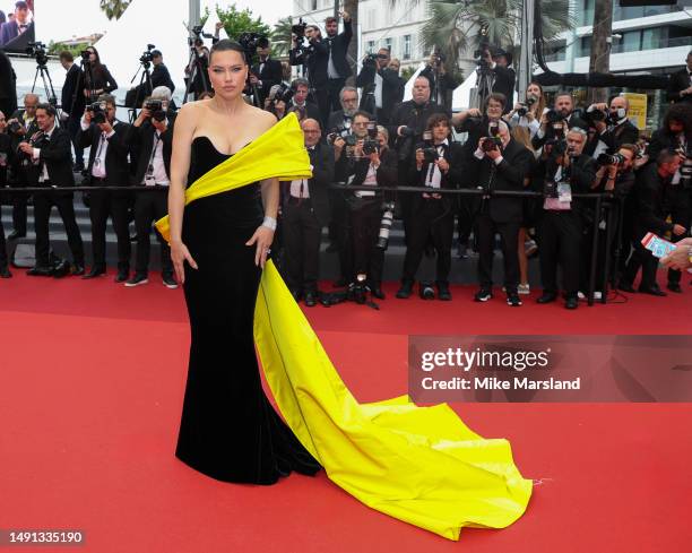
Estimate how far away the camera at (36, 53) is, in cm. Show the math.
Edge pixels: (38, 41), (38, 65)
Physical size ≈ 31.5 cm
Apparent size = 65 − 41 = 24 px
Focal length ≈ 780 px
Depth = focal length × physical size / apparent size = 780 × 31.5 / 24 = 1023.8 cm
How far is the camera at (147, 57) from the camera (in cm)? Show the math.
Edge pixels: (153, 44), (143, 67)
Physical size ≈ 31.0 cm
Apparent size = √((153 − 143)² + (67 − 44)²) = 25 px
Depth = focal length × physical size / apparent size = 780 × 31.0 / 25 = 967.2 cm
